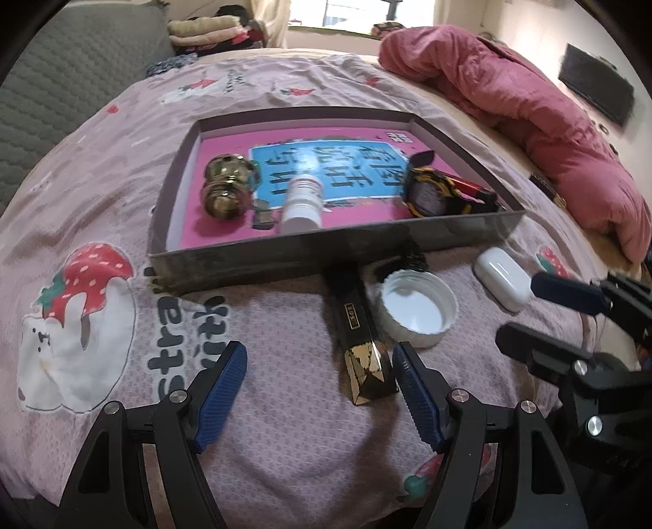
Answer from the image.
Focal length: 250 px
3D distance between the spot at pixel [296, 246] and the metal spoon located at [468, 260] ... not in frame
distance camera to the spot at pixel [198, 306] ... 13.6 cm
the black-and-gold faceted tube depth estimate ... 12.7 cm
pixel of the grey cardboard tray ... [285, 252]
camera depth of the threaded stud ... not in the image
